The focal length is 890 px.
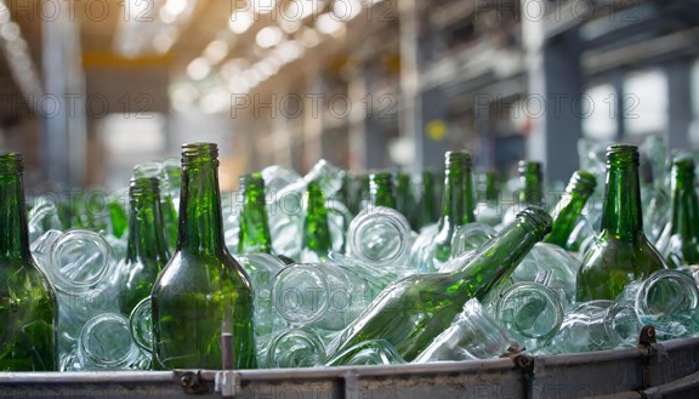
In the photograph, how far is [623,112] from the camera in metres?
9.10

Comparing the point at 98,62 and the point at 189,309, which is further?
the point at 98,62

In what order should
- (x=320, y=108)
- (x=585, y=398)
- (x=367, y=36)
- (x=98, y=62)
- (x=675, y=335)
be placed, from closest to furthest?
(x=585, y=398) → (x=675, y=335) → (x=98, y=62) → (x=367, y=36) → (x=320, y=108)

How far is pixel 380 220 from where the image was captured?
1.21 m

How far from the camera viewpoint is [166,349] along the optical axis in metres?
0.93

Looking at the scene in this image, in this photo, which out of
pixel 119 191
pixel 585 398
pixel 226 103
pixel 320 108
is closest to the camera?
pixel 585 398

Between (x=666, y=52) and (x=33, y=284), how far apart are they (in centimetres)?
802

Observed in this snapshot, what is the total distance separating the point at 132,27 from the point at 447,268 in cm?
1072

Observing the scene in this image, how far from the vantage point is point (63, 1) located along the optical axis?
7.44 metres

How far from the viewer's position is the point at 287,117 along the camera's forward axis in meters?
18.6

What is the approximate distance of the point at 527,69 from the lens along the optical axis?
5756mm

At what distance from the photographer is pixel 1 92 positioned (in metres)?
16.1

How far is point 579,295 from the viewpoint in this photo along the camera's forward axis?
118 cm

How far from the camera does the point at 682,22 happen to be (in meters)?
6.87

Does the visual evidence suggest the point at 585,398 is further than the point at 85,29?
No

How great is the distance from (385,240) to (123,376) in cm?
52

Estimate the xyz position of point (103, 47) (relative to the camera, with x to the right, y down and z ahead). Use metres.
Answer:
(-3.62, -2.23, 13.16)

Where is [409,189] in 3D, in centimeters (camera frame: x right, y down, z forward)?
(15, -2, 226)

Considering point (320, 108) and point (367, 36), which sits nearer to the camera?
point (367, 36)

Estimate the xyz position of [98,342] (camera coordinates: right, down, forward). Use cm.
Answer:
(-28, 16, 98)

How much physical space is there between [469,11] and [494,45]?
7.05 feet

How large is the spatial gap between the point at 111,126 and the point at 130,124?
37.4 inches

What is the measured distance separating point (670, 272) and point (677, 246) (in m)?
0.59
